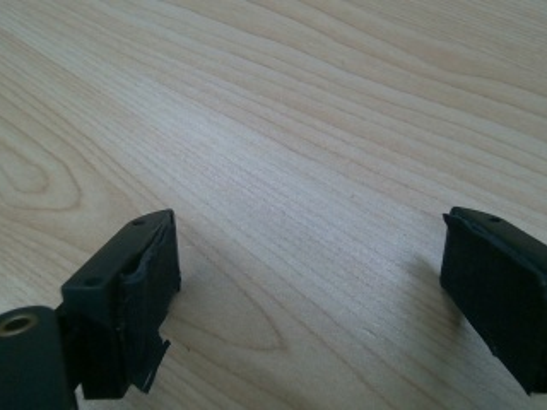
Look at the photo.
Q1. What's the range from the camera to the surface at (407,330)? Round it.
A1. Maybe 10 cm.

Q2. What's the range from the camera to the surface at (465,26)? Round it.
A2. Maybe 16 cm.

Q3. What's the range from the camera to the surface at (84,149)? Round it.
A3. Maybe 14 cm.

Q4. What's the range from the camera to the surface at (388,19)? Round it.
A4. Maybe 17 cm.

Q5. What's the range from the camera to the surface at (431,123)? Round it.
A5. Maybe 14 cm.

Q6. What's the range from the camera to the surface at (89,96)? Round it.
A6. Maybe 15 cm.

